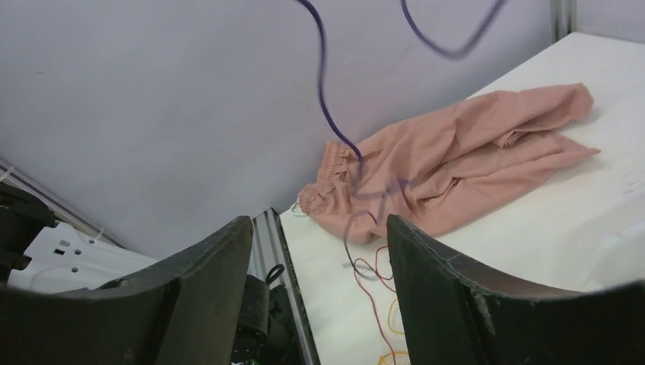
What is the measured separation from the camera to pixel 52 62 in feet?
1.575

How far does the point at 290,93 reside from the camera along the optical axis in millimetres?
608

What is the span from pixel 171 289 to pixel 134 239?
712 mm

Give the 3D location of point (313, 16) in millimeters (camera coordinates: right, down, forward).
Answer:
(-12, -280, 548)

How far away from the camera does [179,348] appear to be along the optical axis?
74mm

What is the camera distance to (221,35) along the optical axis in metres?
0.525

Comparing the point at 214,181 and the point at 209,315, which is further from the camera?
the point at 214,181

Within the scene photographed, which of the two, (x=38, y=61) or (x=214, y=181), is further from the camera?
(x=214, y=181)

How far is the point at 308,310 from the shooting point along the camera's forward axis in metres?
0.504

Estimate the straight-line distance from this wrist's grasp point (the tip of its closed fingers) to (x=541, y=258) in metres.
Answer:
0.372

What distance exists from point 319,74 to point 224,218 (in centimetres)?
36.5

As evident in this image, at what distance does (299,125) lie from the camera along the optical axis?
0.647 meters

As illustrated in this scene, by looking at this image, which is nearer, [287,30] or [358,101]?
[287,30]

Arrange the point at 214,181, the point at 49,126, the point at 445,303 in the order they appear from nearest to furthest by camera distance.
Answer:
the point at 445,303, the point at 49,126, the point at 214,181

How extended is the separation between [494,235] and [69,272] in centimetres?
49.1

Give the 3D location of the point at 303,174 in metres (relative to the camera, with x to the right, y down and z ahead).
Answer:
(-0.038, -0.020, 0.710)

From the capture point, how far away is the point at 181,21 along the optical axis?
500 mm

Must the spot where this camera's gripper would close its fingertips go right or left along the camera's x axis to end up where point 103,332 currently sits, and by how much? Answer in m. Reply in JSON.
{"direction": "left", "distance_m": 0.033}

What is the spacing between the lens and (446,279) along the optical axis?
0.258ft

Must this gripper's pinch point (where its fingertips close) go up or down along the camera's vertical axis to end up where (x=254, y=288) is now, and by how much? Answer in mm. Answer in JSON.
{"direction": "down", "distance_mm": 114}

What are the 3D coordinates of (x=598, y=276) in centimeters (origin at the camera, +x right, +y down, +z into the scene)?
(27.5, 9.2, 32.2)

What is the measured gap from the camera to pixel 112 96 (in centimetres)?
52.7

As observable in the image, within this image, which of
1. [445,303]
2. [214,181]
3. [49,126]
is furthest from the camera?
[214,181]

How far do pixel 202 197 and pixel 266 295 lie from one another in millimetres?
327

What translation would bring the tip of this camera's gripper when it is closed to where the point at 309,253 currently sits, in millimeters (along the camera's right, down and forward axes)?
(-18, 107, 432)

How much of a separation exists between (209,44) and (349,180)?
0.334 meters

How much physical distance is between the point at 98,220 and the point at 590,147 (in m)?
0.844
